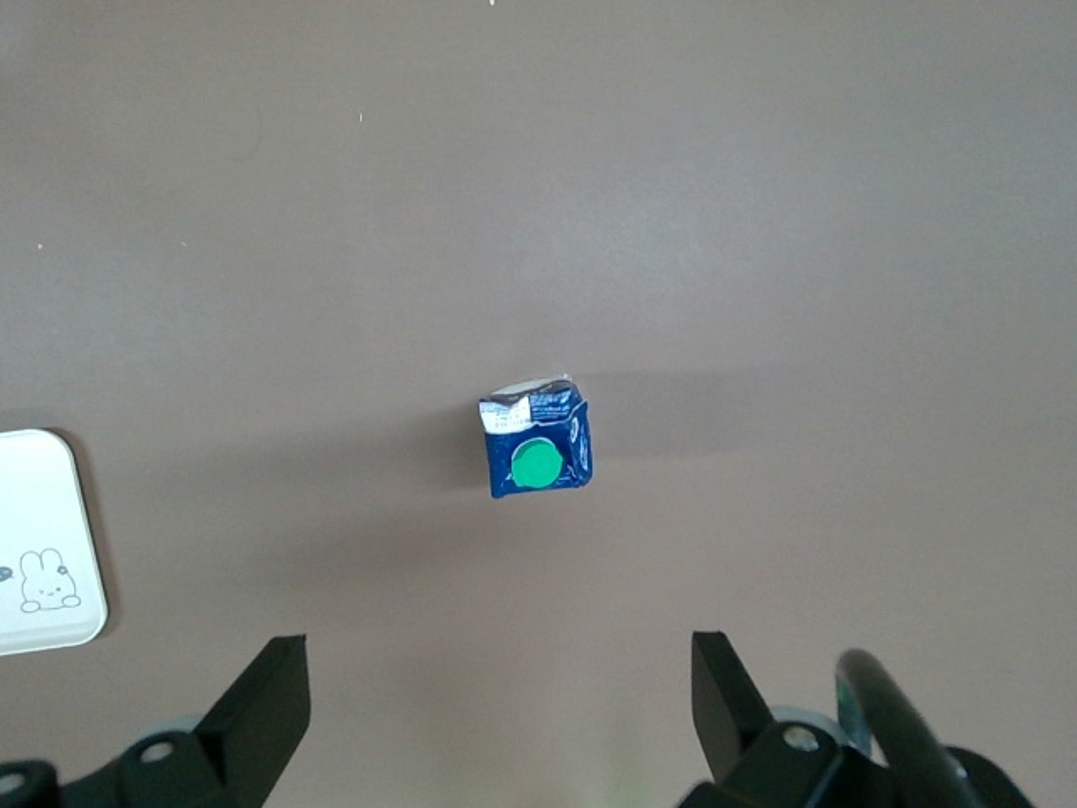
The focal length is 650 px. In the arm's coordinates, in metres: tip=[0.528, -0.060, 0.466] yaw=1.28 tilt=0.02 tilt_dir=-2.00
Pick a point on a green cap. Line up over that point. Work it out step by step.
Green cap: pixel (535, 458)
Going straight down, the gripper lands at: (529, 452)
Gap right in the image ~ 0.003 m
Gap up in the image ~ -0.004 m
Image right, in the arm's axes = (cos(yaw), sin(yaw)) = (cos(1.28), sin(1.28)) = (0.287, 0.958)
Image up, in the arm's axes = (-sin(yaw), cos(yaw)) = (-0.958, 0.287)
Move = gap right * image right + gap up * image up = 0.003 * (0.287, 0.958) + (-0.004) * (-0.958, 0.287) = (0.005, 0.002) m
New position = tip + move = (0.528, -0.060) + (0.005, 0.002) = (0.533, -0.058) m
Distance to move = sqrt(0.005**2 + 0.002**2) = 0.005 m
Lined up before the move (within 0.02 m)? 0.005 < 0.02, so yes
